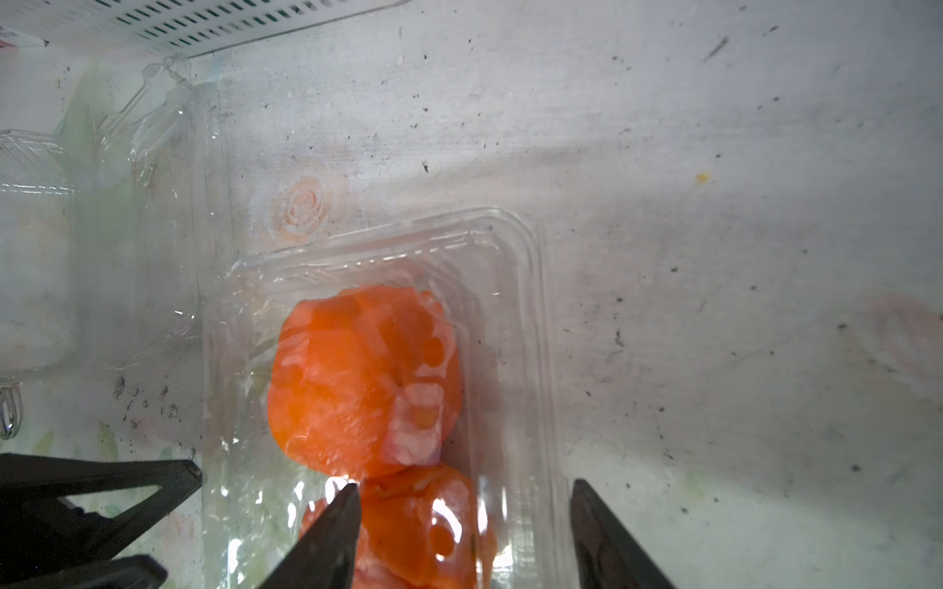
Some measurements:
Question: How far away along the pointing direction is the orange fruit @ x=365, y=389 from the gripper fingertips?
a. 31 mm
b. 58 mm
c. 16 mm
d. 110 mm
Answer: a

Question: How much space is there between your fingertips and the container @ x=492, y=297?
a. 178 mm
b. 360 mm
c. 88 mm
Answer: c

Question: how much to move the arm left or right and up or down so it lines up with the orange fruit @ x=365, y=389
a. 36 mm right; 10 mm up
b. 36 mm left; 10 mm up
Answer: b

Question: Please give the horizontal and the vertical move that line up the jaws with the white basket @ x=119, y=29.
a. 243 mm right; 147 mm down
b. 243 mm left; 147 mm down
c. 243 mm right; 147 mm up
d. 243 mm left; 147 mm up
Answer: d

